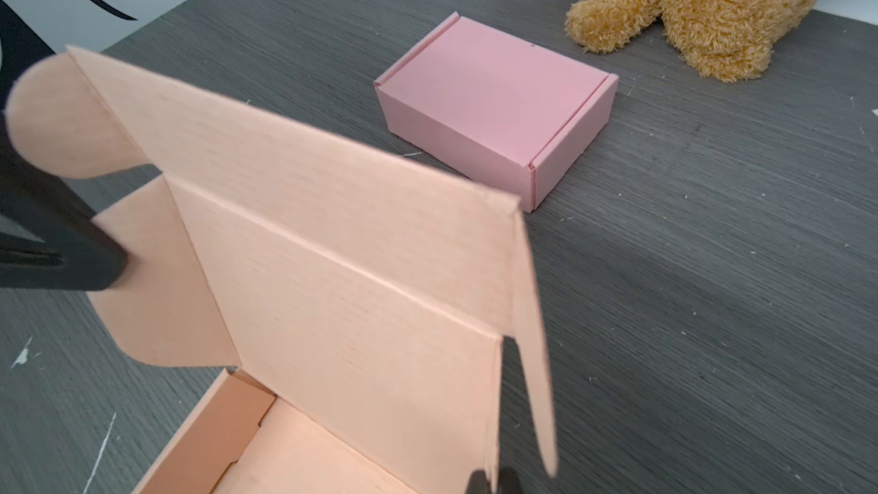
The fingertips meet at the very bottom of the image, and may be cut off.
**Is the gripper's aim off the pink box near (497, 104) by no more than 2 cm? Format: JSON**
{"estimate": false}

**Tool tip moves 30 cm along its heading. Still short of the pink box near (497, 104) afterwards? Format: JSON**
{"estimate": false}

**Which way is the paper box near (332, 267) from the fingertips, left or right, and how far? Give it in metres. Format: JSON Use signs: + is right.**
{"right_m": -0.047}

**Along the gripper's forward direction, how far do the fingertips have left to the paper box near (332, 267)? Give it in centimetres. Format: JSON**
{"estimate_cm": 4.8}

